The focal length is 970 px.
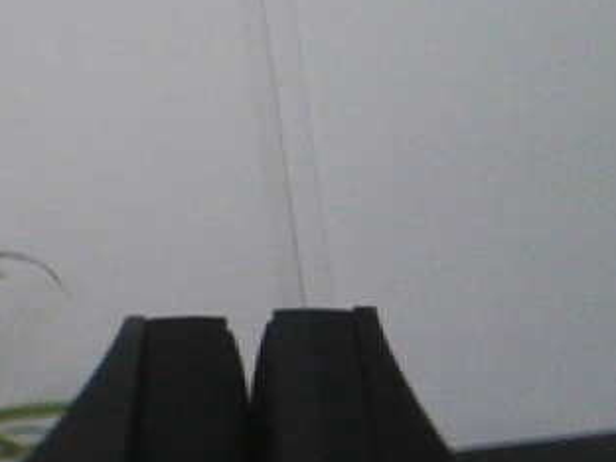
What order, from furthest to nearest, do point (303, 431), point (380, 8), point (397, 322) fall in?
point (397, 322) > point (380, 8) > point (303, 431)

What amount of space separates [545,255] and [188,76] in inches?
13.80

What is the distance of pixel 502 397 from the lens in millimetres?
910

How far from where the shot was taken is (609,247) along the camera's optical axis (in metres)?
0.88

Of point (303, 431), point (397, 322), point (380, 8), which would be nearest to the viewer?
point (303, 431)

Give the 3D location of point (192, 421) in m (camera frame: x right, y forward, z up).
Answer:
(-0.012, 0.099, -0.019)

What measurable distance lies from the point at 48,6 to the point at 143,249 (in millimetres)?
223

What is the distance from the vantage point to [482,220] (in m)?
0.87

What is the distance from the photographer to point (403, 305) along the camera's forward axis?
0.88 meters

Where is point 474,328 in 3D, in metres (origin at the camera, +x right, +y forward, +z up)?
(0.147, 0.891, -0.086)

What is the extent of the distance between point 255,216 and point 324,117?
0.10m

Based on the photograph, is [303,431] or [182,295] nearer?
[303,431]

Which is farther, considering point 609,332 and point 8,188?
point 609,332

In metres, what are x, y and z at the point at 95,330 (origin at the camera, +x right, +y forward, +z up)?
(-0.187, 0.861, -0.088)

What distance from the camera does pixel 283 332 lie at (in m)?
0.11

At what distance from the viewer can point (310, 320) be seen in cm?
11.0

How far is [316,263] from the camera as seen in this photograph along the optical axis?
86.2 centimetres

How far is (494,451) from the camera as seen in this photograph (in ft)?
2.96

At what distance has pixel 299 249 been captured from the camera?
85.7cm

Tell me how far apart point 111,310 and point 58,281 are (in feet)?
0.18

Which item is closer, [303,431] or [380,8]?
[303,431]

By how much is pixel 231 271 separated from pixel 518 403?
0.28 m

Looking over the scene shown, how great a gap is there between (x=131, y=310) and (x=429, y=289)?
26.3cm
